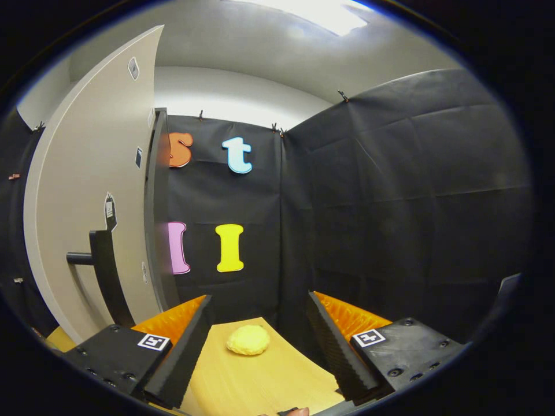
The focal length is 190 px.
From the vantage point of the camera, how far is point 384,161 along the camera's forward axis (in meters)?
0.423

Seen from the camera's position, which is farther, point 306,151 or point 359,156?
point 306,151

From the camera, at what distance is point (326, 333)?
8.5 centimetres

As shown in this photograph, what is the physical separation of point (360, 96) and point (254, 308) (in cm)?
98.4

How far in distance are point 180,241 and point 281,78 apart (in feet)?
4.726

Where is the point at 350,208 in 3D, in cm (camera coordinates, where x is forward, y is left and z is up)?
(51.7, -21.3, 0.0)

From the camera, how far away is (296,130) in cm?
76.8

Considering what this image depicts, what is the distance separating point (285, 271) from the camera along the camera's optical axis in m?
0.732

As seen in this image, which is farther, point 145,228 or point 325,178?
point 325,178

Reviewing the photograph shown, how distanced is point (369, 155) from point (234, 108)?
78.8cm

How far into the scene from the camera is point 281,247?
76.9cm

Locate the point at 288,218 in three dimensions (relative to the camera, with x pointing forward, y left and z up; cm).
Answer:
(74.8, -4.6, -4.9)

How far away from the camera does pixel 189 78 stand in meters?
0.834

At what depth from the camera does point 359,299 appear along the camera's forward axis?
1.443 feet

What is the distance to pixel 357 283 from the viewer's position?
0.459 meters

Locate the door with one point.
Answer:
(83, 190)

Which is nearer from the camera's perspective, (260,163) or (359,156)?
(359,156)

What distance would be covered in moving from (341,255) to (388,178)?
0.933 feet
